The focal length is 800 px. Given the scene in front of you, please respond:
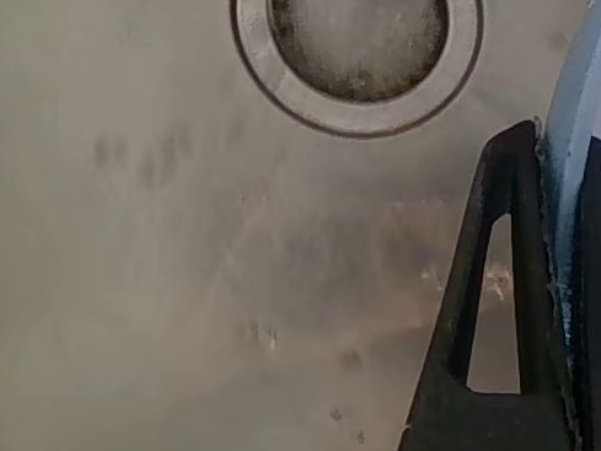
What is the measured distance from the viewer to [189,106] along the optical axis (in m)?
0.345

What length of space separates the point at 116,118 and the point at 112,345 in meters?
0.091

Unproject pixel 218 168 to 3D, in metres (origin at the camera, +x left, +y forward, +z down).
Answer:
(0.032, 0.346, -0.024)

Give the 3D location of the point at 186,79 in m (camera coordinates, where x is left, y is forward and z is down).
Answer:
(0.045, 0.345, -0.061)

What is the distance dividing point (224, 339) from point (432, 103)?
134 millimetres

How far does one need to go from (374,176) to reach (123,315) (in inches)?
4.56

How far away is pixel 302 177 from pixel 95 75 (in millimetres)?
91

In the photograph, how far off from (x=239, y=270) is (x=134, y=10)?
0.375ft

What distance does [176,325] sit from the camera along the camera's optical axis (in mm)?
344

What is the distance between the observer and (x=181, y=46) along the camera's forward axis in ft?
1.131

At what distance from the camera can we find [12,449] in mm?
339

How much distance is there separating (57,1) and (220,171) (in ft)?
0.300

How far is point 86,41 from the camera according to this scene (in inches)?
13.46

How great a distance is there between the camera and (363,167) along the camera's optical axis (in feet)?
1.153

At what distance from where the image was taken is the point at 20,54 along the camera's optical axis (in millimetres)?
340

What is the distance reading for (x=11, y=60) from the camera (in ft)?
1.114

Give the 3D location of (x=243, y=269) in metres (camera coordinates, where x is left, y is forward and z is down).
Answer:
(0.021, 0.347, 0.018)

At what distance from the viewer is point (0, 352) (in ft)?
1.110
